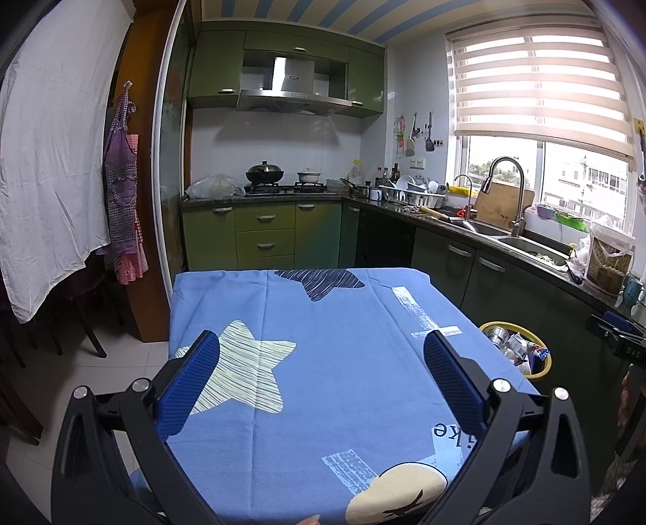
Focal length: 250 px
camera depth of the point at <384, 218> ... 151 cm.
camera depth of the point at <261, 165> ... 189 cm.
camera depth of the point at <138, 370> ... 105 cm.
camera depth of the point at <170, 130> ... 121 cm.
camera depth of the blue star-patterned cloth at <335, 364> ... 37 cm.
